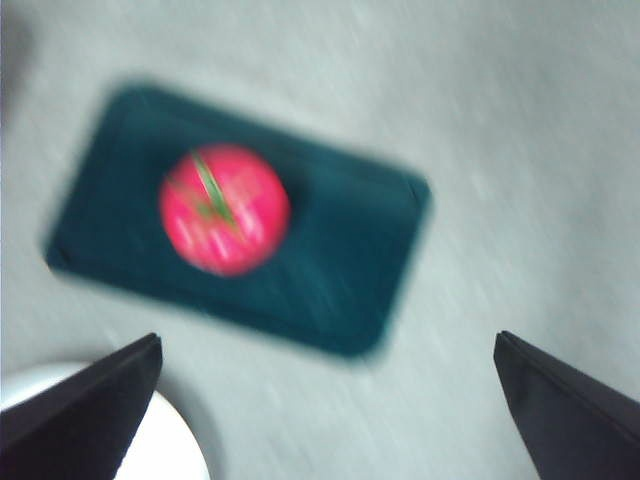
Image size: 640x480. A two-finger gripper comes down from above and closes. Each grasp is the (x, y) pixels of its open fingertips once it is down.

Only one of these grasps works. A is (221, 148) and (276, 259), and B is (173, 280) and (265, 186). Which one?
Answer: A

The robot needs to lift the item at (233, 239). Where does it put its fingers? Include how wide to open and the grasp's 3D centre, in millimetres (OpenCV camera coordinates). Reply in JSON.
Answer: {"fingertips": [[177, 257], [278, 171]], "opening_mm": 90, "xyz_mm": [-68, -17, 310]}

